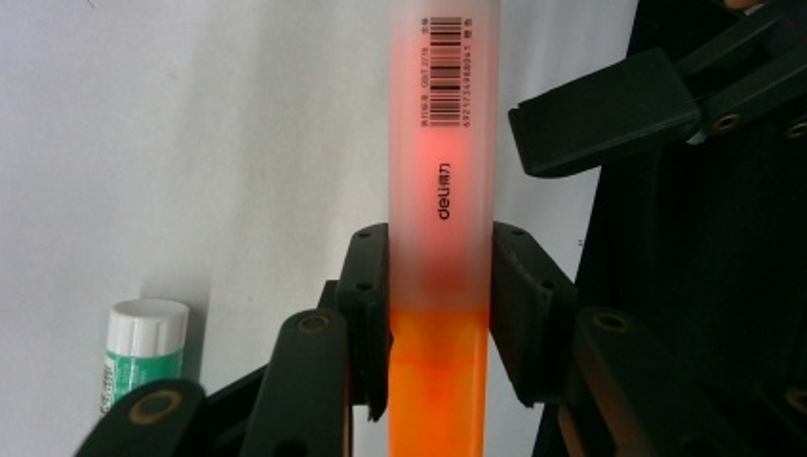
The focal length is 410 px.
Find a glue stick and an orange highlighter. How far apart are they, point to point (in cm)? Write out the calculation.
Glue stick: pixel (147, 330), depth ≈ 14.1 cm
Orange highlighter: pixel (444, 42), depth ≈ 7.3 cm
Difference in the image plane ≈ 11.7 cm
Depth difference = 14.1 - 7.3 = 6.8 cm
Straight-line distance = √(difference in the image plane² + depth difference²) = √(11.7² + 6.8²) = 13.5 cm
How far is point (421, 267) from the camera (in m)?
0.080
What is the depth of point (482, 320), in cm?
8.5
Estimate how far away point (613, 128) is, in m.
0.099
